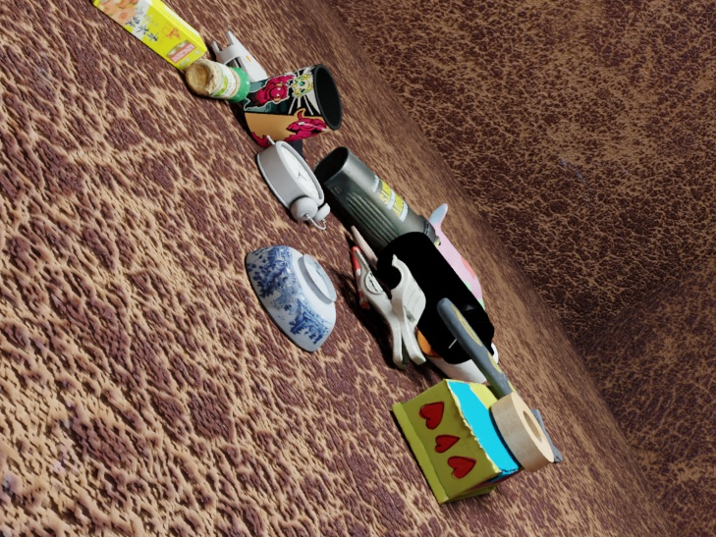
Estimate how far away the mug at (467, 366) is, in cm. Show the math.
Edges: (417, 341), (499, 357)
Physical size parallel to the image plane ≈ 11.8 cm
Size in the image = √((499 − 417)² + (357 − 341)²) = 84 px
Focal length ≈ 900 px
Depth = focal length × physical size ÷ size in the image = 900 × 11.8 ÷ 84 = 126.4 cm
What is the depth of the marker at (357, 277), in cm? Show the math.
Edges: (354, 246), (364, 308)
Physical size parallel to the image plane ≈ 8.2 cm
Size in the image = √((364 − 354)² + (308 − 246)²) = 63 px
Depth = focal length × physical size ÷ size in the image = 900 × 8.2 ÷ 63 = 117.1 cm
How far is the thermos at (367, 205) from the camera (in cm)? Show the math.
Edges: (332, 150), (436, 243)
Physical size parallel to the image plane ≈ 20.1 cm
Size in the image = √((436 − 332)² + (243 − 150)²) = 140 px
Depth = focal length × physical size ÷ size in the image = 900 × 20.1 ÷ 140 = 129.2 cm
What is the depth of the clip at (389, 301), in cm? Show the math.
Edges: (353, 246), (418, 365)
Physical size parallel to the image plane ≈ 16.6 cm
Size in the image = √((418 − 353)² + (365 − 246)²) = 136 px
Depth = focal length × physical size ÷ size in the image = 900 × 16.6 ÷ 136 = 109.9 cm
